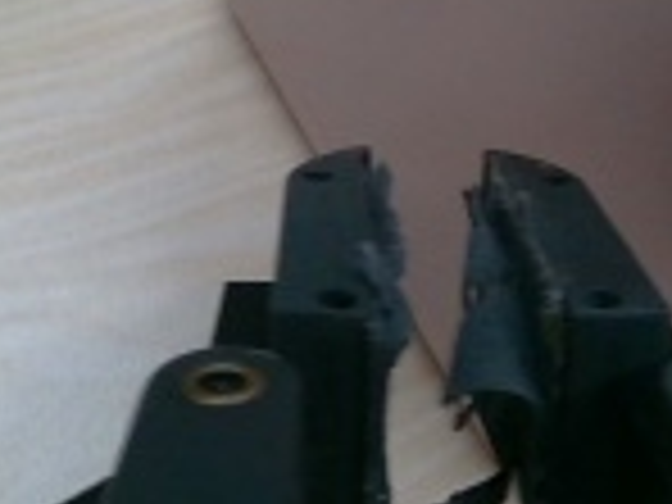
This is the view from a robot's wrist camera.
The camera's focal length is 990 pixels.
point x=660, y=192 distance from lens (inches) = 4
point x=11, y=410/point x=669, y=6 closer to camera = point x=669, y=6
point x=206, y=311 to point x=660, y=192 dist (inches) = 4
true distance point x=6, y=370 to point x=356, y=229 (inches) = 4
range to point x=356, y=229 (inches) = 4
depth to point x=6, y=370 (inches) = 7
